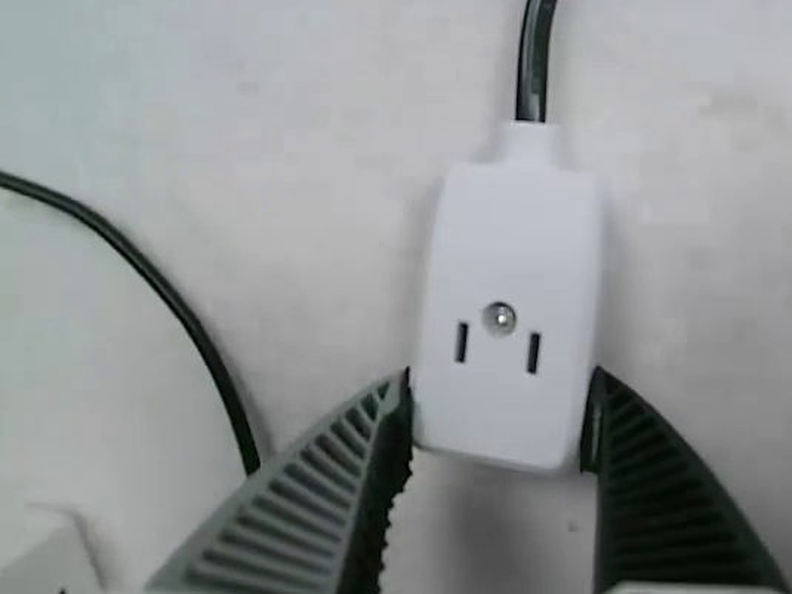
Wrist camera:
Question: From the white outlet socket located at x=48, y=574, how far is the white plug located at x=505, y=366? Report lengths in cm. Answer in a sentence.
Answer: The white outlet socket located at x=48, y=574 and the white plug located at x=505, y=366 sit about 11.9 centimetres from each other.

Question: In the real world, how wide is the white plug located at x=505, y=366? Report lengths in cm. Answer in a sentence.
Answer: In reality, the white plug located at x=505, y=366 is 2.7 centimetres wide.

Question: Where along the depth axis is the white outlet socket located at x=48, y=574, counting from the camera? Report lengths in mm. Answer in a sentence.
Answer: The camera sees the white outlet socket located at x=48, y=574 at a depth of 146 millimetres.

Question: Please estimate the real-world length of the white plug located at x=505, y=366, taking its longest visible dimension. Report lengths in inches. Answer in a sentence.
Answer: The overall length of the white plug located at x=505, y=366 works out to 2.1 inches.

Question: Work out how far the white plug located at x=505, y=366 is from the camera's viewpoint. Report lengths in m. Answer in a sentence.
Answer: Along the camera's viewing axis, the white plug located at x=505, y=366 is 0.104 metres out.

